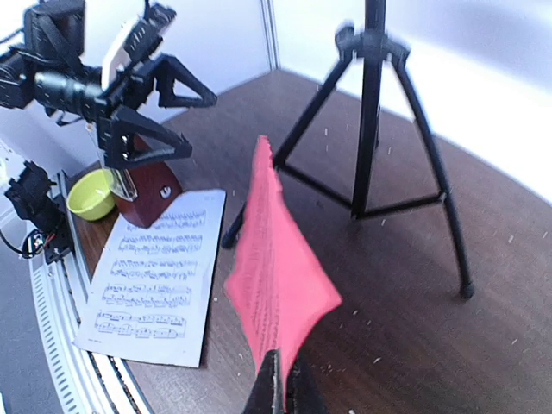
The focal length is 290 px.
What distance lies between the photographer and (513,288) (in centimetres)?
31.9

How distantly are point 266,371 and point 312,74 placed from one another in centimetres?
85.0

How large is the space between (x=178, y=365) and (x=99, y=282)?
0.196 meters

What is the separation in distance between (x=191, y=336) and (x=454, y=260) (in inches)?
14.84

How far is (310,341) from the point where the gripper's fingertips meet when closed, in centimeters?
25.6

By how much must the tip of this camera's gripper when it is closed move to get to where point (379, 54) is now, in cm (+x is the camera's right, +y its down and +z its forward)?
(8.5, -18.7, 13.2)

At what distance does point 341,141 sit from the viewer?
22.43 inches

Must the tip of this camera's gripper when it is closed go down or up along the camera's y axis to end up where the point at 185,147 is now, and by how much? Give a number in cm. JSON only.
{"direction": "up", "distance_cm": 10.6}

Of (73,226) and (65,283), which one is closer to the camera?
(65,283)

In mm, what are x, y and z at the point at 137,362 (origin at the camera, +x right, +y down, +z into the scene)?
(-186, 205, 312)

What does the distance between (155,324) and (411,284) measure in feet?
1.140

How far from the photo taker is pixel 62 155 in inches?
24.06

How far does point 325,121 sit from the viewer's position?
0.624 m

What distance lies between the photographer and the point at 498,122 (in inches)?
17.70

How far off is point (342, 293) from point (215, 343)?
0.569 ft

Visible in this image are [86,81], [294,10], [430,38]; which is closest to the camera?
[86,81]

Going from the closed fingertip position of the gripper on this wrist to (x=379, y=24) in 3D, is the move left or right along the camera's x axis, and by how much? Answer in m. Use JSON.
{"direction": "right", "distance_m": 0.087}

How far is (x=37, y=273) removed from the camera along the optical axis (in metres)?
0.410

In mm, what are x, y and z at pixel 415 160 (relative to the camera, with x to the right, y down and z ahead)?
(257, -84, 513)

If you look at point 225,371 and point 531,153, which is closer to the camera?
point 225,371

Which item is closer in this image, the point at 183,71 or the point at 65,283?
the point at 183,71

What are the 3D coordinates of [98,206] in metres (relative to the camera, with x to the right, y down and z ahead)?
(-0.324, 0.003, 0.454)

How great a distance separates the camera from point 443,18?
1.394ft

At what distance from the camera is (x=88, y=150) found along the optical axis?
65.7 cm

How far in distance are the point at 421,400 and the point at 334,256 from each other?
0.225 m

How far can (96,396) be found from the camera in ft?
0.900

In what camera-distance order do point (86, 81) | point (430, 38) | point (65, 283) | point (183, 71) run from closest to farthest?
1. point (86, 81)
2. point (183, 71)
3. point (65, 283)
4. point (430, 38)
